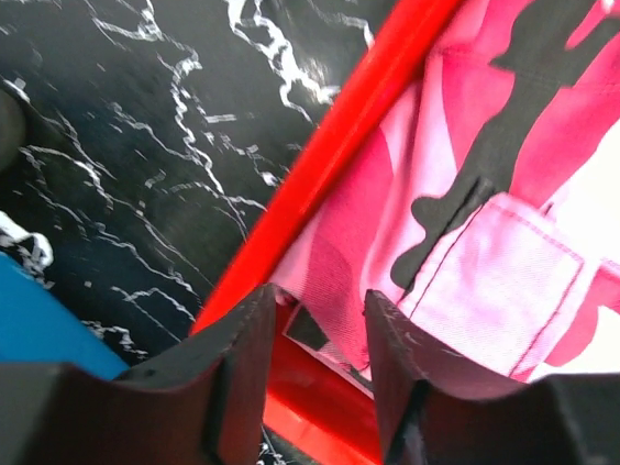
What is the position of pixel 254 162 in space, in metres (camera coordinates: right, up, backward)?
(-0.032, 0.040, -0.248)

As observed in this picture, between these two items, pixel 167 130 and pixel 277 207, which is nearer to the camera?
pixel 277 207

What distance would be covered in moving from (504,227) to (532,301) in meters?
0.03

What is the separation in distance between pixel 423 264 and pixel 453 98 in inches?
2.74

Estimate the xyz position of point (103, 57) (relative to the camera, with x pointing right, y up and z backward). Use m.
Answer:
(-0.122, 0.103, -0.258)

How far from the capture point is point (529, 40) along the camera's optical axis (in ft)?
0.58

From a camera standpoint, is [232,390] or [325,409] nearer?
[232,390]

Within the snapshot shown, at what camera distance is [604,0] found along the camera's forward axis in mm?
176

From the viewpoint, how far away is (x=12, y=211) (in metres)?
0.27

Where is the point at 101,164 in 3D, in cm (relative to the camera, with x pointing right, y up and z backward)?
(-12.4, 4.1, -26.0)

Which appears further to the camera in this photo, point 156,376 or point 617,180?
point 617,180

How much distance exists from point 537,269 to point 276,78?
0.554 ft

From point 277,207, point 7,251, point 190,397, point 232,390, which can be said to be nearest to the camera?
point 190,397

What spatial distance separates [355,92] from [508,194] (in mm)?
78

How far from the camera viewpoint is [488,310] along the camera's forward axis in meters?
0.18

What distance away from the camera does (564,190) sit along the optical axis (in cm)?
17.5

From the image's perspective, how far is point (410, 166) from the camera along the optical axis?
175mm

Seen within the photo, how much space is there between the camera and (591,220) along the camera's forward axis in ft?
0.57

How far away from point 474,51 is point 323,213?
9.3cm

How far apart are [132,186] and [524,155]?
21.1 centimetres

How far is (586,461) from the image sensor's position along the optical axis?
0.099 feet

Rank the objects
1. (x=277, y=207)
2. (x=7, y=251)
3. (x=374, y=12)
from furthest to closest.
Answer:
(x=7, y=251), (x=374, y=12), (x=277, y=207)

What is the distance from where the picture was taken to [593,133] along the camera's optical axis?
173 mm
